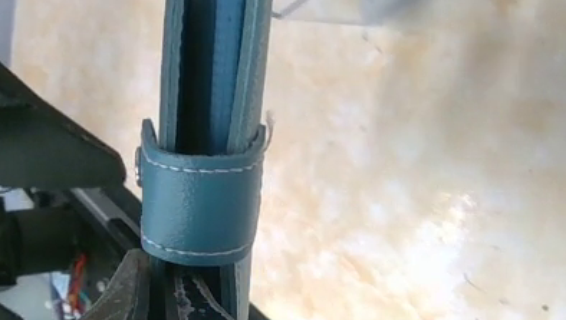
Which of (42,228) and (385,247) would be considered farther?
(42,228)

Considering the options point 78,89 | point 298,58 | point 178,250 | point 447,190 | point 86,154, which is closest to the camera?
point 178,250

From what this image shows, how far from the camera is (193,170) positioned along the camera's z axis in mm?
112

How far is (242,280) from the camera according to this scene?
12.5 centimetres

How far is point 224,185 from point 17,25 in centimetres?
67.0

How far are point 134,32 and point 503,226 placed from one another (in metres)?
0.329

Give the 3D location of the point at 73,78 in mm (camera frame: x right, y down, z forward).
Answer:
(-203, -80, 580)

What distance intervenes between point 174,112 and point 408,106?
20.6 cm

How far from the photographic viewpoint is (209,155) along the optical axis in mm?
118

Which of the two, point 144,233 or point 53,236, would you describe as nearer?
point 144,233

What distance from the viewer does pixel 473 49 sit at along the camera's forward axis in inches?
11.02

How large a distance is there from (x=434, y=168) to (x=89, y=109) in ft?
1.191

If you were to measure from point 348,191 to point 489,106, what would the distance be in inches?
3.38

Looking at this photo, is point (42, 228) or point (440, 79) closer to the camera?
point (440, 79)

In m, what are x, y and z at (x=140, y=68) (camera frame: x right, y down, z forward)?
(-0.115, -0.073, 0.485)

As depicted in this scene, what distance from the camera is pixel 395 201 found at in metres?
0.312

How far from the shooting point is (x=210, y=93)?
0.377ft

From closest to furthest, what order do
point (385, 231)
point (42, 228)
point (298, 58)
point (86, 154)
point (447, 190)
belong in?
point (86, 154) < point (447, 190) < point (385, 231) < point (298, 58) < point (42, 228)

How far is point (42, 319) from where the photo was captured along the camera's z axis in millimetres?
613

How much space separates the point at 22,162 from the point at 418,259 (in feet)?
0.606

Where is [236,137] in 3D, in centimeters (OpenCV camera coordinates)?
(-0.9, -0.4, 11.5)

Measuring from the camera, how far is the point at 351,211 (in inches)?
13.08

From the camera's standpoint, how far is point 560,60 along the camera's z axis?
0.254 m
